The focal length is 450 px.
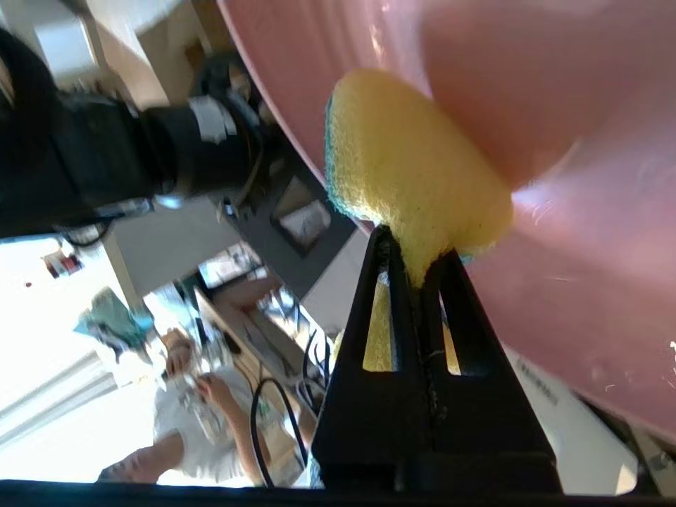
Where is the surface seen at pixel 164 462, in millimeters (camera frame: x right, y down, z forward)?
(-667, 806, 1783)

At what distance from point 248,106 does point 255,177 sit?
0.062 metres

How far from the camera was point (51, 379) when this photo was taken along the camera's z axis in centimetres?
367.2

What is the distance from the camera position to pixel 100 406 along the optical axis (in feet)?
12.086

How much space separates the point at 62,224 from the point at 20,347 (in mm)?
3791

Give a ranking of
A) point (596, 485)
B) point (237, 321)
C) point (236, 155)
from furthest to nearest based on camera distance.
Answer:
point (237, 321)
point (236, 155)
point (596, 485)

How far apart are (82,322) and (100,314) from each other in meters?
0.170

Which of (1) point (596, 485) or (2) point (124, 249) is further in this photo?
(2) point (124, 249)

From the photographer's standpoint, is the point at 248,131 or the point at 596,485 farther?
the point at 248,131

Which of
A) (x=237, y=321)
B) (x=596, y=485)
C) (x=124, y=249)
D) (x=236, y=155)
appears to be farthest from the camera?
(x=237, y=321)

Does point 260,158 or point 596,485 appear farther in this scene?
point 260,158

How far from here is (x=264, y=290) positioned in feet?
6.827

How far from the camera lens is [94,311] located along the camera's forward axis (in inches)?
136.66

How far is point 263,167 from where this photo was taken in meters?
0.416

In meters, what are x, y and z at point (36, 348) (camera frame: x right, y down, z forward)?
(-2.219, 0.701, 3.473)

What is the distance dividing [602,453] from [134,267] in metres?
1.480

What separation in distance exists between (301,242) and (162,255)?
52.00 inches

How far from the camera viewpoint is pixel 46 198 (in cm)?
29.2

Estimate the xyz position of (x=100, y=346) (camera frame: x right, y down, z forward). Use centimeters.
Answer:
(-185.0, 73.0, 364.7)

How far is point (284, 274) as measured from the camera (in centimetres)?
44.5

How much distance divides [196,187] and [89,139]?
0.090 metres

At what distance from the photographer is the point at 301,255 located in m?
0.429

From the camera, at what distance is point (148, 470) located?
172.4cm
